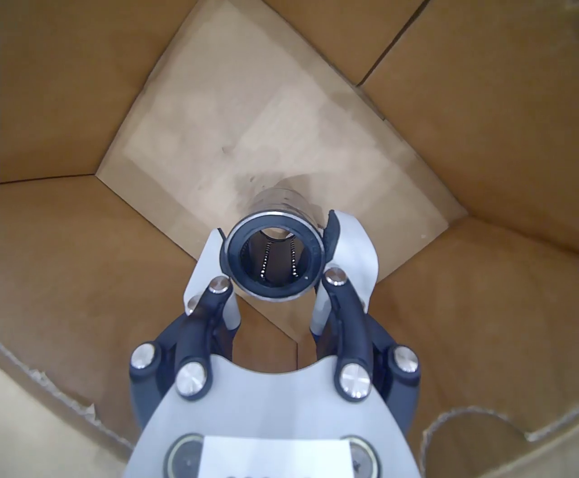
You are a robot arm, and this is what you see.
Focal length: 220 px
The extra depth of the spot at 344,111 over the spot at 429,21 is 3.9 inches.
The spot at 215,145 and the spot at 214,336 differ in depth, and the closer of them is the spot at 214,336.
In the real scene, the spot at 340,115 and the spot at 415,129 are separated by 2.3 inches, point to point.
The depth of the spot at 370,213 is 7.7 inches.
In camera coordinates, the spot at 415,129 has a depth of 5.9 inches.
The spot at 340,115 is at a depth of 6.8 inches.
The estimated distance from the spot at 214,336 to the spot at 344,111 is 7.1 inches.
